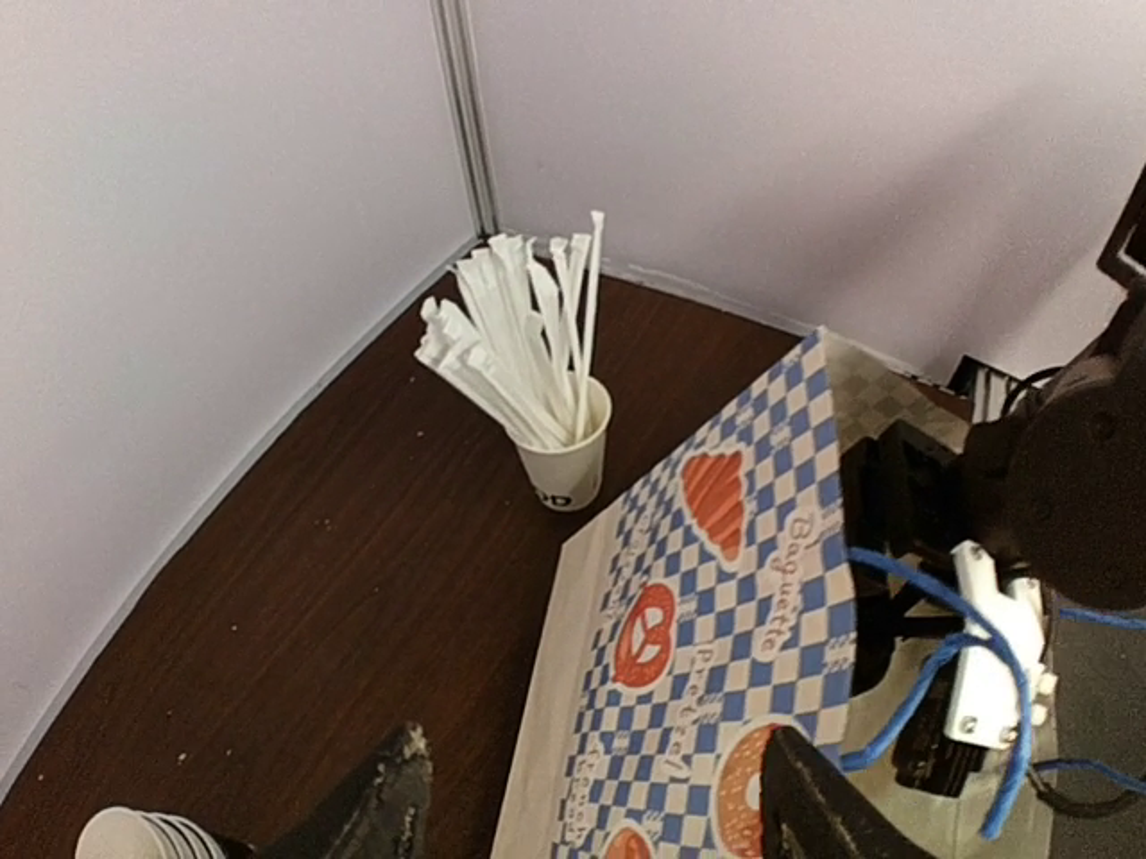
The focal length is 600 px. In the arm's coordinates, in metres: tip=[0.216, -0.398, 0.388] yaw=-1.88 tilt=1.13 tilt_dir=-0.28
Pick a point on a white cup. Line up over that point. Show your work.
White cup: at (563, 475)
Where the gripper would land: (625, 847)
Offset right in the image ≈ -0.044 m
Offset up in the image ≈ 0.285 m
Image right, in the arm's axes = (cos(yaw), sin(yaw)) = (cos(-1.88), sin(-1.88)) = (-0.304, -0.953)
Image up, in the arm's axes = (-sin(yaw), cos(yaw)) = (0.953, -0.304)
Move = offset right · image right + offset up · image up = -0.044 · (-0.304, -0.953) + 0.285 · (0.953, -0.304) = (0.285, -0.045) m
New position = tip + move = (0.216, -0.398) + (0.285, -0.045) = (0.501, -0.443) m
Distance to move = √(0.285² + (-0.045)²) = 0.289 m
Lined up already (within 0.02 m)? 0.289 ≥ 0.02, so no
